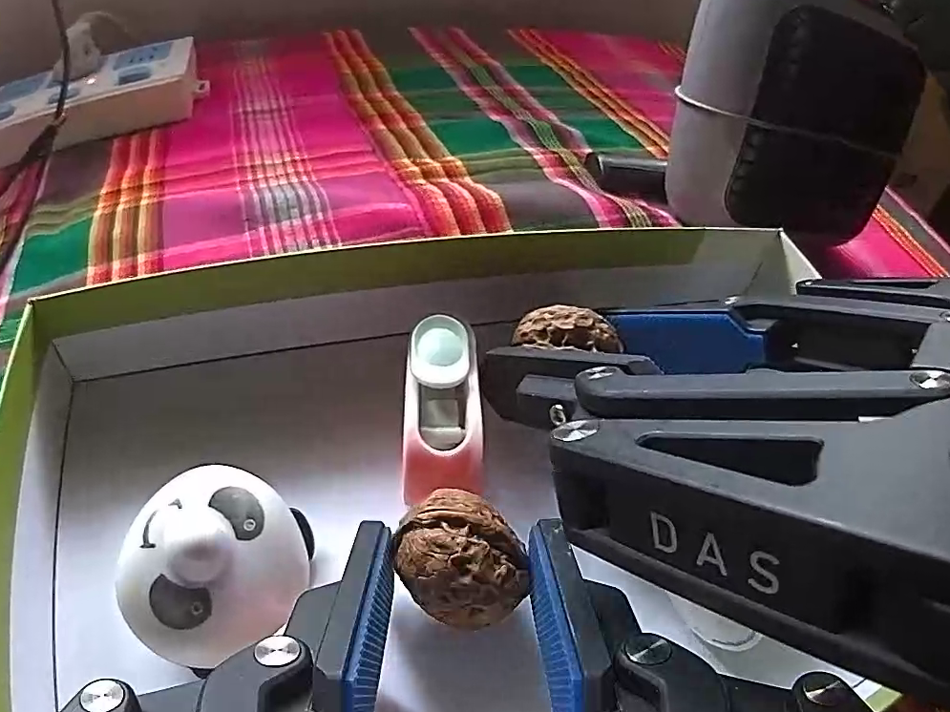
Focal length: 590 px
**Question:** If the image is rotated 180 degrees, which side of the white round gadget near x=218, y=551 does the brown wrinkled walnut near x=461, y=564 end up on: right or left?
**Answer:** Left.

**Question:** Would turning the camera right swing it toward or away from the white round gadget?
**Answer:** Away from.

